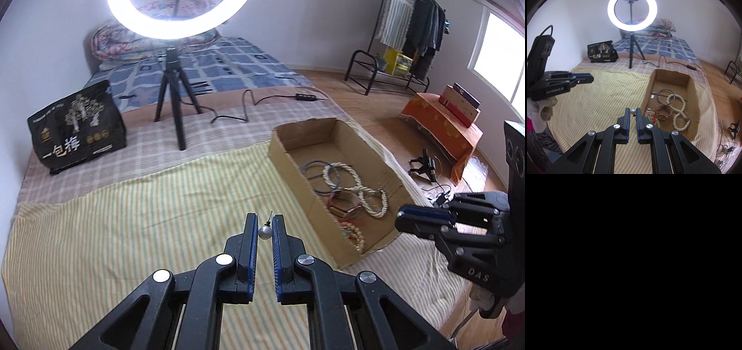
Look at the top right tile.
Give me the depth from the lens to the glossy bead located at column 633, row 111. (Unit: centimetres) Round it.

The camera is 12 cm from the glossy bead located at column 633, row 111.

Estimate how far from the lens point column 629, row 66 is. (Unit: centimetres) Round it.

The camera is 48 cm from point column 629, row 66.

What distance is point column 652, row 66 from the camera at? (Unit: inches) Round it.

18 in from the camera.

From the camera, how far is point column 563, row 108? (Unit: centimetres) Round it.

About 30 cm.

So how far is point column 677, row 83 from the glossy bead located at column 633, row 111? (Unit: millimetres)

Close to 288 mm.

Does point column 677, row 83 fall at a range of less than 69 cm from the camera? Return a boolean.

True

